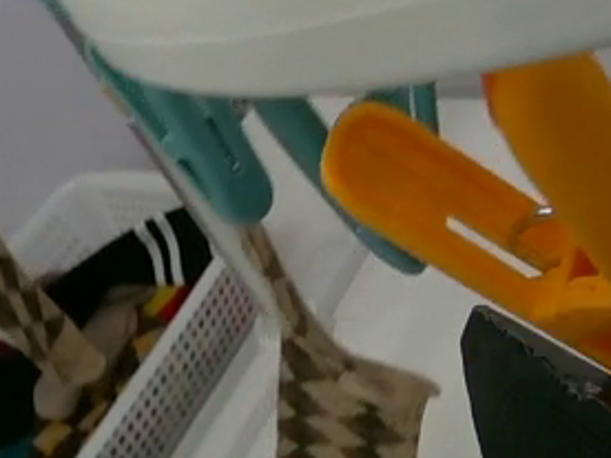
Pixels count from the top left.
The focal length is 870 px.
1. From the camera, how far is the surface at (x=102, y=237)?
It's 83.8 cm away.
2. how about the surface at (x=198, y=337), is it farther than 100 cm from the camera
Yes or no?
No.
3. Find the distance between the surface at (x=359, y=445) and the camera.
Roughly 43.4 cm.
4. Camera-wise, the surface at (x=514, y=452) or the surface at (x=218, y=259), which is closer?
The surface at (x=514, y=452), I think.
